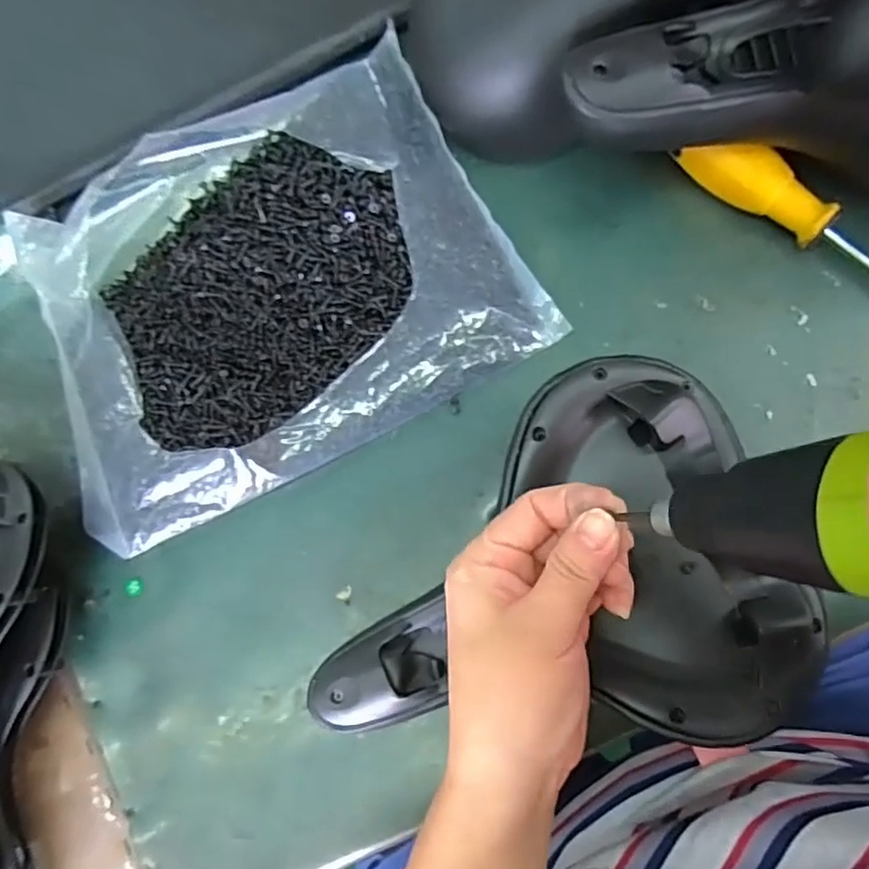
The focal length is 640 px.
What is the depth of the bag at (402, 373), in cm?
38.8
